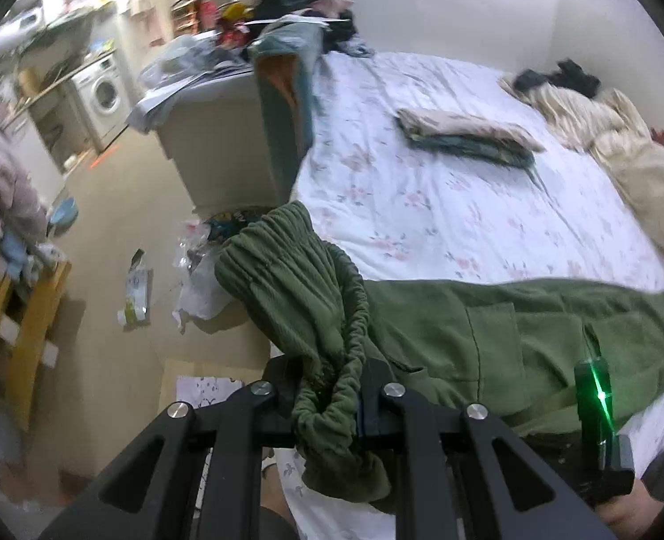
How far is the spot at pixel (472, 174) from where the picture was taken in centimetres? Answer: The distance between the lens and the spot at pixel (472, 174) is 43.8 cm.
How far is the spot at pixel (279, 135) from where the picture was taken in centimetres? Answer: The distance between the lens and the spot at pixel (279, 135) is 40.8 cm.
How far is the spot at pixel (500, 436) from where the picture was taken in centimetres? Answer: The distance between the lens and the spot at pixel (500, 436) is 5.3 cm.
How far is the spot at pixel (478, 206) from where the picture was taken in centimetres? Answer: The distance between the lens and the spot at pixel (478, 206) is 39.1 cm.
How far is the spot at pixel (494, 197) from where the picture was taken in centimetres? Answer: The distance between the lens and the spot at pixel (494, 197) is 40.9 cm.
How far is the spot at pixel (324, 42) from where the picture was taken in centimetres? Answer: The distance between the lens and the spot at pixel (324, 42) is 92.9 cm.
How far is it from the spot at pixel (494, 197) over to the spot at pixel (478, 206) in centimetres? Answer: The spot at pixel (494, 197) and the spot at pixel (478, 206) are 5.7 cm apart.
